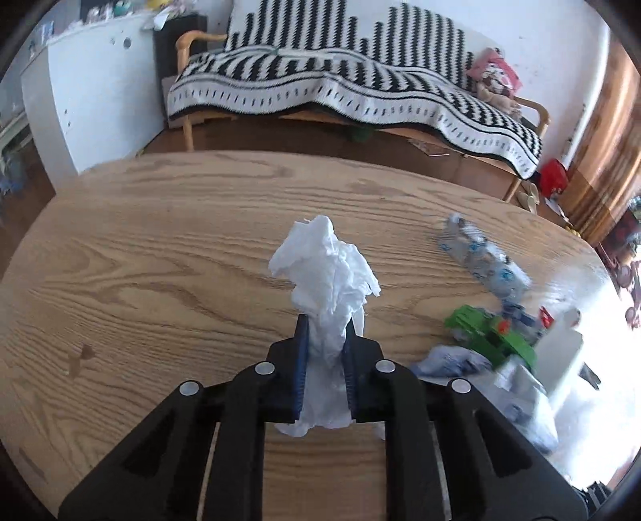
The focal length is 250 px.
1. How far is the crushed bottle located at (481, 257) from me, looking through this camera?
approx. 19.7 cm
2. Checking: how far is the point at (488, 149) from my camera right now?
approx. 76.3 cm
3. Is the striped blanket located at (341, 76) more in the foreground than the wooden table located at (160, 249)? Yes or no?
no
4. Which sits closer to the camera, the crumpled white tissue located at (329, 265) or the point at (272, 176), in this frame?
the crumpled white tissue located at (329, 265)
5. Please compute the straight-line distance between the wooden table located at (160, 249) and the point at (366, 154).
approx. 121.3 cm
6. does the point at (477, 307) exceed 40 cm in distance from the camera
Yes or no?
no
